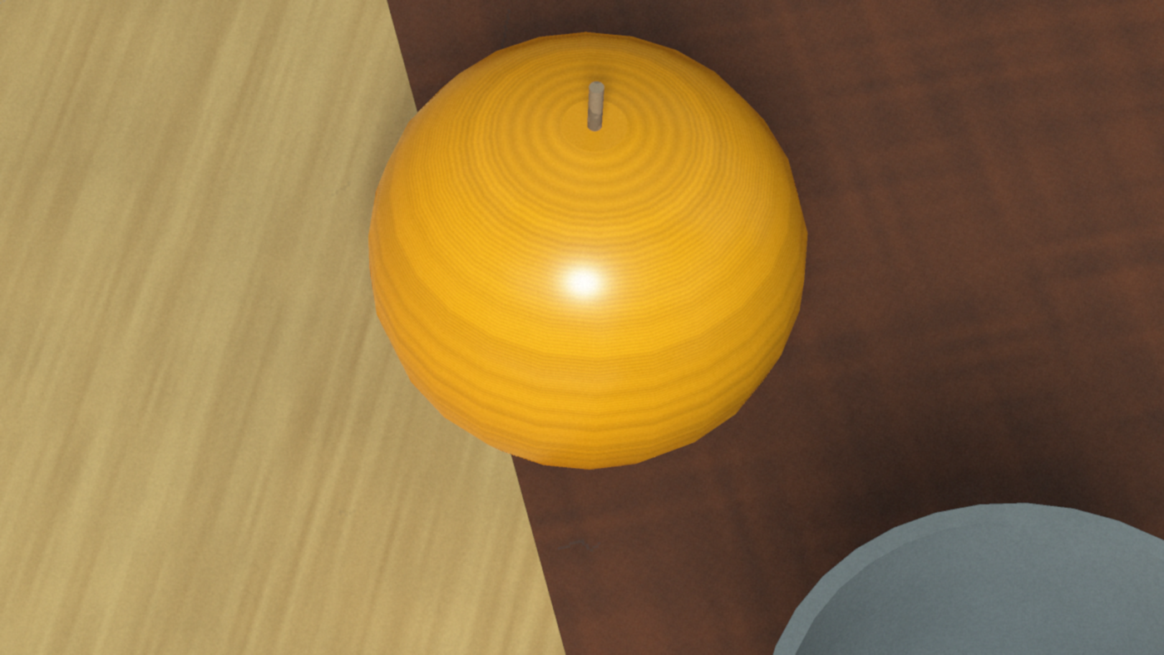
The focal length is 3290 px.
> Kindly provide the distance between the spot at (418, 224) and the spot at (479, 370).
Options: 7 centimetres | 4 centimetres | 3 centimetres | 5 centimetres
3 centimetres
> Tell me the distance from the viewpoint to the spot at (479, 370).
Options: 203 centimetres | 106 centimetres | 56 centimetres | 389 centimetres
56 centimetres
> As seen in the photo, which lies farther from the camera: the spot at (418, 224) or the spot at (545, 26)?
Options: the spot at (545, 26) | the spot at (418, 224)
the spot at (545, 26)
